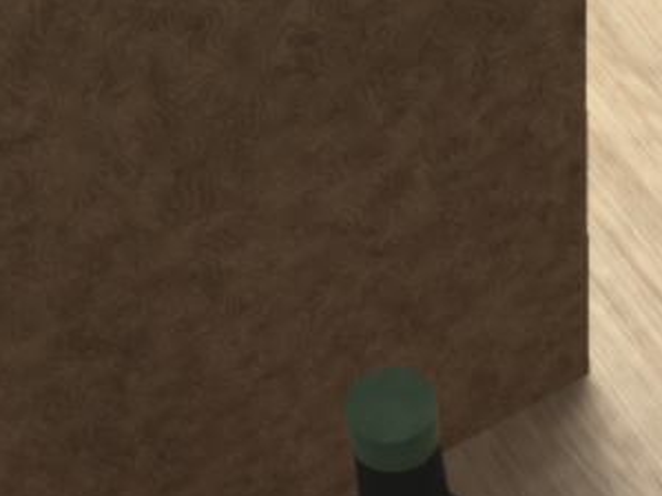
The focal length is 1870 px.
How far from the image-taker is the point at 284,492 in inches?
35.48

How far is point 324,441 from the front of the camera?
2.919 ft

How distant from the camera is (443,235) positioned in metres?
0.83

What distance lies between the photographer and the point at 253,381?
83.1 cm

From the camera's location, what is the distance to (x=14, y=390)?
75.5 centimetres

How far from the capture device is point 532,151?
824 millimetres

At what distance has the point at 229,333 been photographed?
80.0cm

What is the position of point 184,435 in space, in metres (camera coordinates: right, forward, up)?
(-0.065, 0.831, -0.083)

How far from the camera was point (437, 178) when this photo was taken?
31.59 inches

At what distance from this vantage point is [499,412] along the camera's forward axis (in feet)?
3.12
